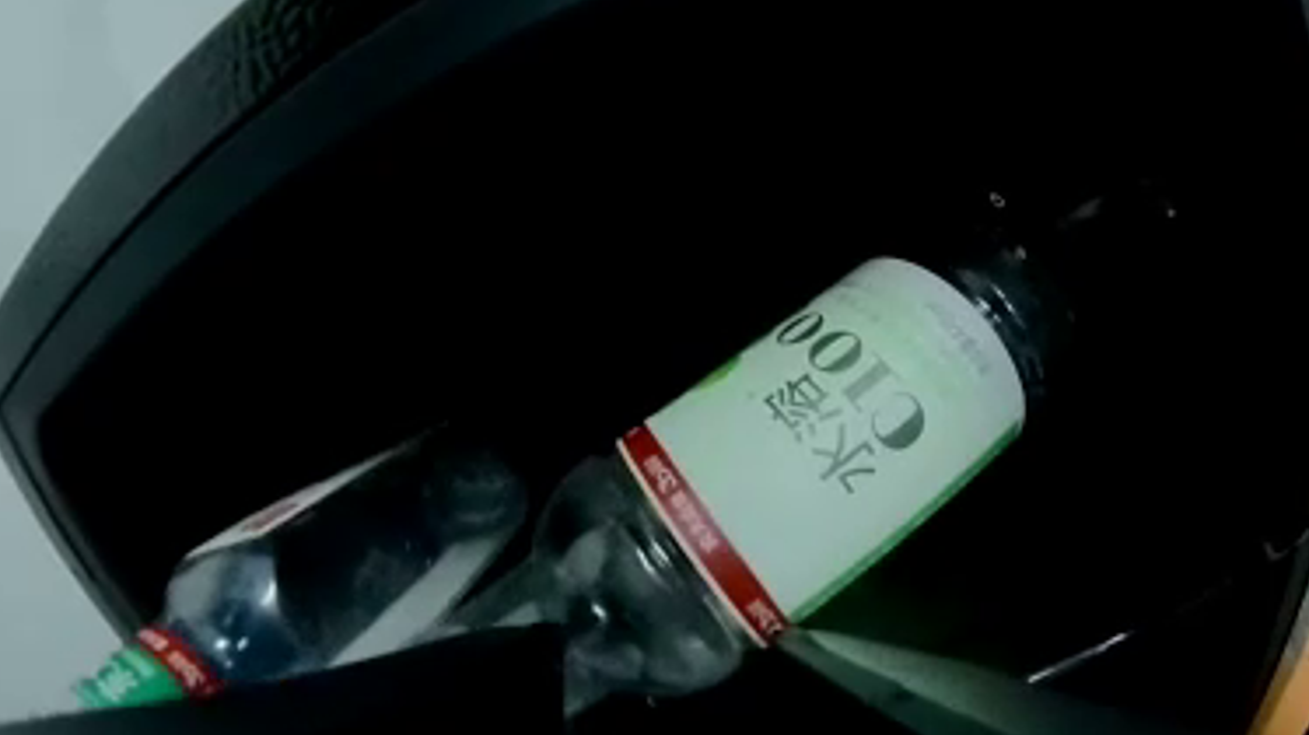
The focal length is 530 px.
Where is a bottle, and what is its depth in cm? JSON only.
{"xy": [729, 512], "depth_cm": 10.7}
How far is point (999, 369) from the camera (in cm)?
10.8
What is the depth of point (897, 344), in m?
0.111
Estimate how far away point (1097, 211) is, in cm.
10.7
